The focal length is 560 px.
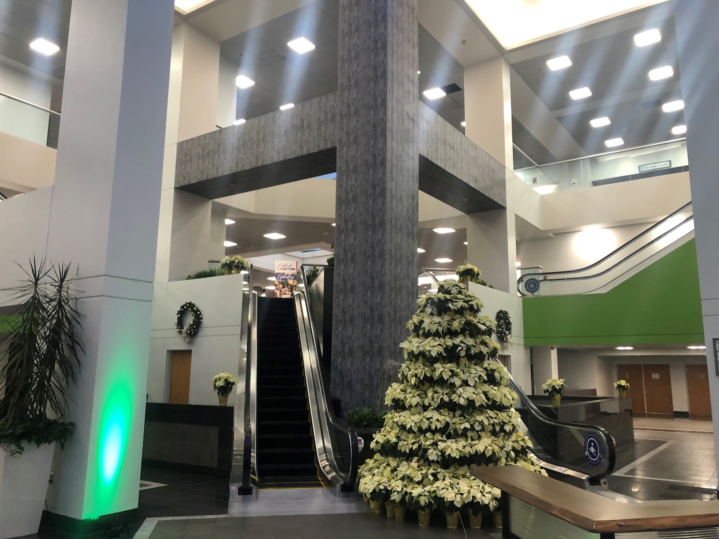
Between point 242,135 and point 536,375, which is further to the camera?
point 536,375

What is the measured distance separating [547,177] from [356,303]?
9.56m

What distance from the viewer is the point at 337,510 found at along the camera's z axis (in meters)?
5.52

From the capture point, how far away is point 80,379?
4941 millimetres

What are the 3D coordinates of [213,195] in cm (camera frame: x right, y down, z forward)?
(-325, -166, 1253)

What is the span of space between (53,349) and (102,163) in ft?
5.71

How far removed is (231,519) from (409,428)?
1854mm

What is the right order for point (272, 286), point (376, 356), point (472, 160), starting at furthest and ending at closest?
1. point (272, 286)
2. point (472, 160)
3. point (376, 356)

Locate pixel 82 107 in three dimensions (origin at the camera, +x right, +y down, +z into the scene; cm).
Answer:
(-273, -161, 556)

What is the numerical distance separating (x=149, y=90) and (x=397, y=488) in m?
4.47

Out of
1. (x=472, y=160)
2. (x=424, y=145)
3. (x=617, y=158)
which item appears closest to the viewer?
(x=424, y=145)

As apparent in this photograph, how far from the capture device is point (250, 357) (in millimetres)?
8047

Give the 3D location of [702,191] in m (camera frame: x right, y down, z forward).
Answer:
(2.86, -0.65, 4.68)

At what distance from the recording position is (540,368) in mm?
15148

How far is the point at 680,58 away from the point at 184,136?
397 inches

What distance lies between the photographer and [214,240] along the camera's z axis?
1445 centimetres

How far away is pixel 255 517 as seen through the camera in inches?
207

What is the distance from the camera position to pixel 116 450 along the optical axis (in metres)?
4.92

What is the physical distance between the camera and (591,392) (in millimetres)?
14883

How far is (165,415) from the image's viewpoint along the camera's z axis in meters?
8.66

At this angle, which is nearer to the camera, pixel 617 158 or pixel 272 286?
pixel 617 158

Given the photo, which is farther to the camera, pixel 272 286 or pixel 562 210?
pixel 272 286

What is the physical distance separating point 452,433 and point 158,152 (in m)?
3.94
